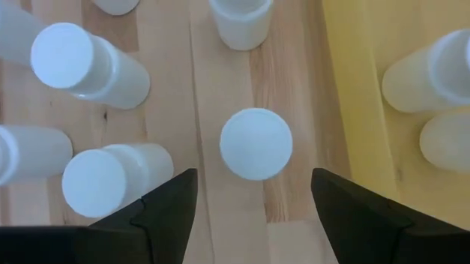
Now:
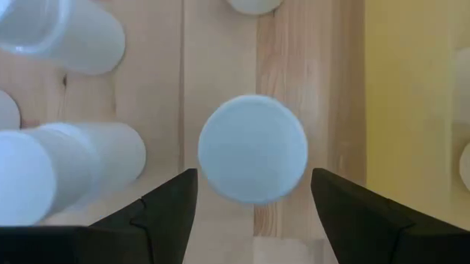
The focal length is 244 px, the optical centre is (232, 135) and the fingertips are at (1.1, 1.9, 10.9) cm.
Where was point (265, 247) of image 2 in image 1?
[278, 231]
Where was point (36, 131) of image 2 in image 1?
[107, 149]
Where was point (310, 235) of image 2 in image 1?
[312, 216]
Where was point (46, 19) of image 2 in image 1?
[107, 73]
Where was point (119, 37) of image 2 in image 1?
[146, 78]
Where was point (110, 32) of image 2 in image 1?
[140, 76]
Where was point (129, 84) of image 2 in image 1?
[155, 113]
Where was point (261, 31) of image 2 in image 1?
[252, 61]
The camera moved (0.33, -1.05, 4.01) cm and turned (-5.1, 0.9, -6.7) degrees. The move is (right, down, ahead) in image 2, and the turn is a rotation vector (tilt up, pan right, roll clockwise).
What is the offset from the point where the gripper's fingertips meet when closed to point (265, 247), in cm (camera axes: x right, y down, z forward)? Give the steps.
Same point in image 1: (278, 231)
Lens distortion: small
With the camera's turn undone = (278, 231) rotated by (5.1, -0.9, 6.7) degrees = (263, 211)
Parallax in y = 211 - 247 = -36 px
Pixels from centre = 211 - 135 = 76 px
Depth = (focal length * move down - pixels from centre * move ahead) / parallax = (244 * (-1.05) - 76 * 4.01) / (-36) = (-256.2 - 304.76) / (-36) = -560.96 / (-36) = 15.6 cm
Right of the camera = (x - centre x) * depth / focal length = (265 - 232) * 15.6 / 244 = 2.1 cm
Down from the camera = (y - centre y) * depth / focal length = (247 - 135) * 15.6 / 244 = 7.2 cm
Offset = (right, down, depth) - fingertips = (2.1, 7.2, 15.6) - (1.1, 1.9, 10.9) = (1.0, 5.3, 4.7) cm
Would closing now pinch that exact spot? no
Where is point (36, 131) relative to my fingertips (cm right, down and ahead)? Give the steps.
Same point in image 1: (107, 149)
Lens distortion: small
With the camera's turn undone = (107, 149) rotated by (5.1, -0.9, 6.7) degrees = (102, 112)
Parallax in x = 102 - 36 = 66 px
Pixels from centre = 102 - 232 = -130 px
Depth = (focal length * move right - pixels from centre * move ahead) / parallax = (244 * 0.33 - (-130) * 4.01) / 66 = (80.52 - (-521.3)) / 66 = 601.82 / 66 = 9.1 cm
Right of the camera = (x - centre x) * depth / focal length = (36 - 232) * 9.1 / 244 = -7.3 cm
Down from the camera = (y - centre y) * depth / focal length = (131 - 135) * 9.1 / 244 = -0.1 cm
Offset = (right, down, depth) - fingertips = (-7.3, -0.1, 9.1) - (1.1, 1.9, 10.9) = (-8.4, -2.0, -1.8) cm
Would closing now pinch that exact spot? no
